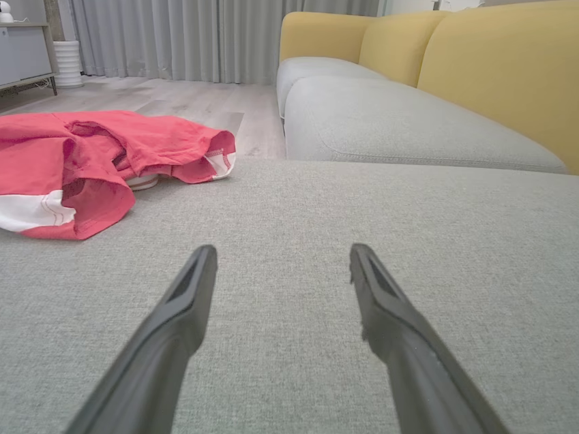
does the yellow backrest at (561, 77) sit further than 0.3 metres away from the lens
yes
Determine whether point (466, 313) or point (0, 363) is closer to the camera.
point (0, 363)
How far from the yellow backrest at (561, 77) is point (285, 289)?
approx. 0.942 metres
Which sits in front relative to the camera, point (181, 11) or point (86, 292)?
point (86, 292)
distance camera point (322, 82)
approx. 1.322 metres
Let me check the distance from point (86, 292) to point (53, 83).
approx. 3.032 metres
